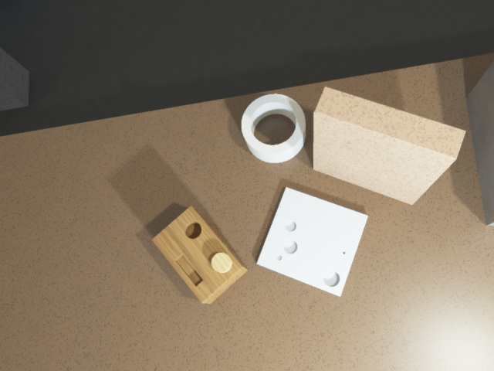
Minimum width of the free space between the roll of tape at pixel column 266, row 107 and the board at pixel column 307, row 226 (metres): 0.048
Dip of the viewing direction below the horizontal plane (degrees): 73
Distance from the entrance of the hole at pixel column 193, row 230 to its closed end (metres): 0.025
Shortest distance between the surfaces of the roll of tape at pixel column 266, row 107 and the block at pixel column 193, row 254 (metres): 0.137
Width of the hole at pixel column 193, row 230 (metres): 0.027
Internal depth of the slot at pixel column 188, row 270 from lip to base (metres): 0.010
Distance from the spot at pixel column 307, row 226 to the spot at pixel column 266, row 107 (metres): 0.212
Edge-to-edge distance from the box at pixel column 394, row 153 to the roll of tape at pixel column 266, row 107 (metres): 0.032
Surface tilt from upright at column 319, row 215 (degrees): 90
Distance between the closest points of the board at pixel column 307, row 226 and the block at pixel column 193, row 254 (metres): 0.018
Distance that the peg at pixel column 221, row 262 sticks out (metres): 0.012
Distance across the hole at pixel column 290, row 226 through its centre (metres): 0.018
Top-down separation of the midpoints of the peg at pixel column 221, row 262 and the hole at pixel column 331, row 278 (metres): 0.165
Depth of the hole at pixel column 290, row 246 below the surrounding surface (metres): 0.007
